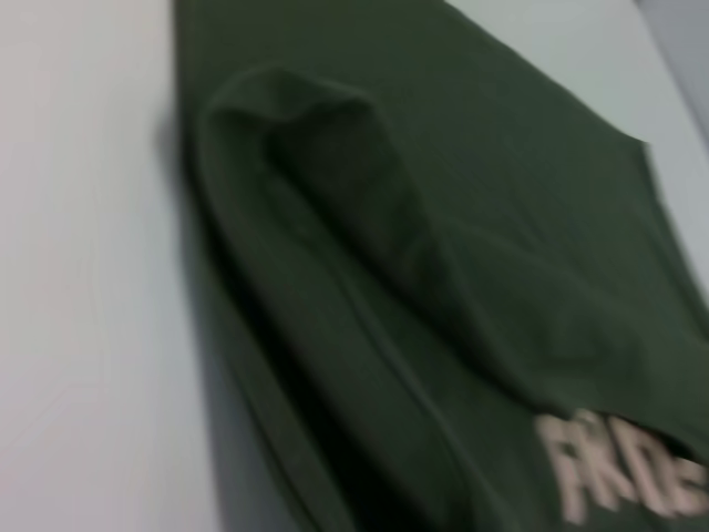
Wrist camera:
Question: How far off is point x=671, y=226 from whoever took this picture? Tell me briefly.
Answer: Looking through the camera, point x=671, y=226 is about 608 mm away.

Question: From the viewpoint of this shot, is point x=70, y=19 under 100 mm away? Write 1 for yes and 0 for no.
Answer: 0

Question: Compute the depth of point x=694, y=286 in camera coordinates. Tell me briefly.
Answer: Point x=694, y=286 lies at roughly 554 mm from the camera.

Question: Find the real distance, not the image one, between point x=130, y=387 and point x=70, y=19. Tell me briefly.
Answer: The direct distance between point x=130, y=387 and point x=70, y=19 works out to 131 mm.

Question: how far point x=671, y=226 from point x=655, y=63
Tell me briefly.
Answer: Straight-line distance, point x=671, y=226 to point x=655, y=63: 438 mm.

